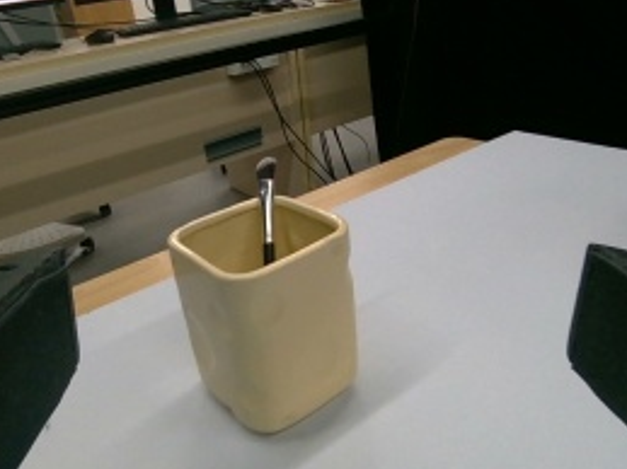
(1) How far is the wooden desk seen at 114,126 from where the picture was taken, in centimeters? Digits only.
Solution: 145.8
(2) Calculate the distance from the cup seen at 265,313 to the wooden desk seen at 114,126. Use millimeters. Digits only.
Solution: 1314
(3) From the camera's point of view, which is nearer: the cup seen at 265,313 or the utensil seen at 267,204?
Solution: cup
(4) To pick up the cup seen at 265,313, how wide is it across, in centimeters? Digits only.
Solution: 9.7
